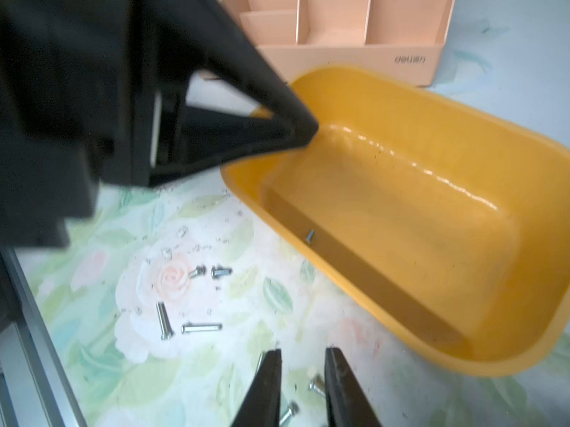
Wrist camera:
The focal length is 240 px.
What three-part shift, in the hand's frame, reaches the storage box near (384,36) (millimetres)? Answer: 112 mm right, 150 mm up and 320 mm forward in the gripper frame.
Would you need to slide right to line up with the small silvery screw near (199,270)? Answer: no
How far ahead of the fingertips is the small silvery screw near (199,270), measured along the gripper's pointing direction (millimetres)? Answer: It's 122 mm.
